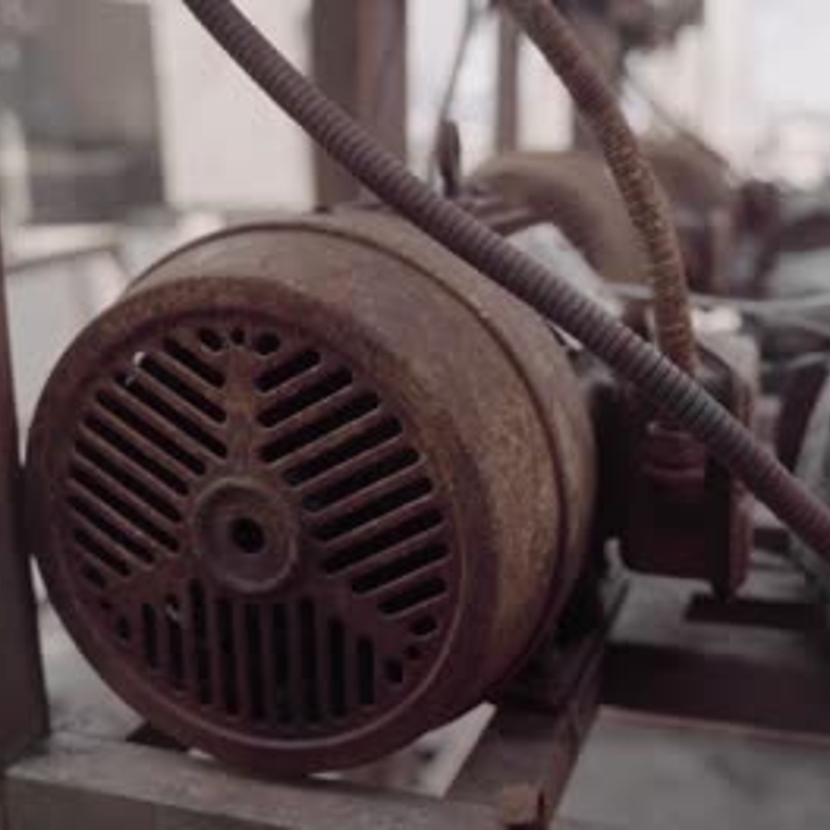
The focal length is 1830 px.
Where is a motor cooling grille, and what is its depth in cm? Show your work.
Pixel: (256, 529)
Opposite edges: (121, 350), (394, 708)
Apparent size = √((394 − 121)² + (708 − 350)²) = 450 px
Actual size ≈ 23.4 cm
Distance from the camera = focal length × actual size / apparent size = 1830 × 23.4 / 450 = 95.2 cm
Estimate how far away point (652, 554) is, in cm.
109.7
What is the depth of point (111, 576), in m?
0.997
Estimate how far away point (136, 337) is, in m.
0.939
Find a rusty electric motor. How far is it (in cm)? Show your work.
Pixel: (312, 492)
Opposite edges: (55, 605), (570, 366)
Apparent size = √((570 − 55)² + (605 − 366)²) = 568 px
Actual size ≈ 29.4 cm
Distance from the camera = focal length × actual size / apparent size = 1830 × 29.4 / 568 = 94.7 cm
